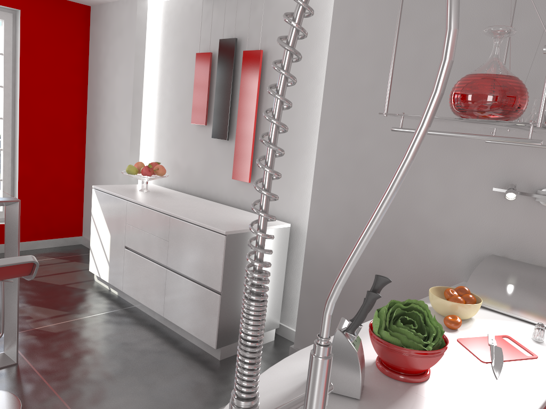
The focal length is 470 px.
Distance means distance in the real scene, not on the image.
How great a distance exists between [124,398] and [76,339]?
799 mm

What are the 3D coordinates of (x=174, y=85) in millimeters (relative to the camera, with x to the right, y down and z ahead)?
(-919, -1108, 4395)

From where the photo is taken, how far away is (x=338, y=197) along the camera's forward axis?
2908mm

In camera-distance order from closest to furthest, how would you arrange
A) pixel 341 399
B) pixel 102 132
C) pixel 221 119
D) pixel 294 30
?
pixel 294 30, pixel 341 399, pixel 221 119, pixel 102 132

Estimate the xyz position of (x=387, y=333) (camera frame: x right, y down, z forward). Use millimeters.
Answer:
(321, 363, 1327)

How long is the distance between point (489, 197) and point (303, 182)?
1.37 meters

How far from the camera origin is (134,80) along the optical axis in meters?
4.49

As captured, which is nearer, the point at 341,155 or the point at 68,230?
the point at 341,155

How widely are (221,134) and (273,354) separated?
1.77 m

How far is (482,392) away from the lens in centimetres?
133

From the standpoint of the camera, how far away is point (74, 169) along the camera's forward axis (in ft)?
17.1

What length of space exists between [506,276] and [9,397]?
254 cm

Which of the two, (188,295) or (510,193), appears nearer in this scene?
(510,193)

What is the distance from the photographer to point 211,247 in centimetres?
304

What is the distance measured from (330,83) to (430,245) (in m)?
1.15

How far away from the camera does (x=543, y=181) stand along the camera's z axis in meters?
2.12

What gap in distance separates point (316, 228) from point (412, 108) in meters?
0.96

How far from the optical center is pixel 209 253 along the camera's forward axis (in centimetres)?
306

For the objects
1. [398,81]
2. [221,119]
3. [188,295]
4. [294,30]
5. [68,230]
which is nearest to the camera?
[294,30]

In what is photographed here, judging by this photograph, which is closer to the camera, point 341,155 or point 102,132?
point 341,155

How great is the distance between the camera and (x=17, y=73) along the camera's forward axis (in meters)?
4.68

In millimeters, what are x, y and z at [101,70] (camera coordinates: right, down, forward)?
(-1789, -1400, 4919)

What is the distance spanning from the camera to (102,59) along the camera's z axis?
16.0 feet
